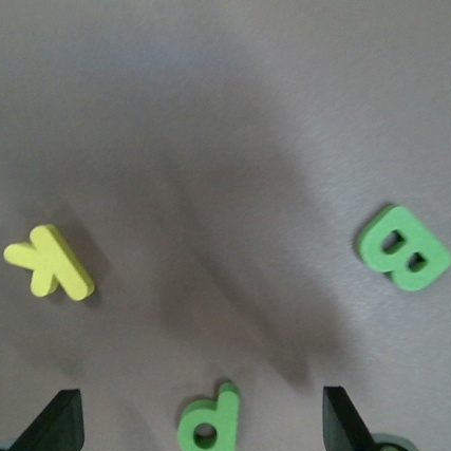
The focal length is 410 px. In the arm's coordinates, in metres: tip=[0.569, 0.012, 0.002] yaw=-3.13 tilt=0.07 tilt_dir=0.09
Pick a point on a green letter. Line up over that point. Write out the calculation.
Green letter: at (218, 448)
Where the gripper would land: (205, 388)
Gap right in the picture ≈ 0.006 m
Gap up in the picture ≈ -0.023 m
Picture right, in the arm's axes = (cos(yaw), sin(yaw)) = (cos(-3.13), sin(-3.13)) = (-1.000, -0.012)
Picture up, in the arm's axes = (-sin(yaw), cos(yaw)) = (0.012, -1.000)
Move = gap right × picture right + gap up × picture up = 0.006 × (-1.000, -0.012) + (-0.023) × (0.012, -1.000) = (-0.006, 0.023) m
Target = tip + move = (0.569, 0.012) + (-0.006, 0.023) = (0.563, 0.035) m
Distance to move = √((-0.006)² + 0.023²) = 0.024 m
Lined up before the move (within 0.02 m)? 0.024 ≥ 0.02, so no
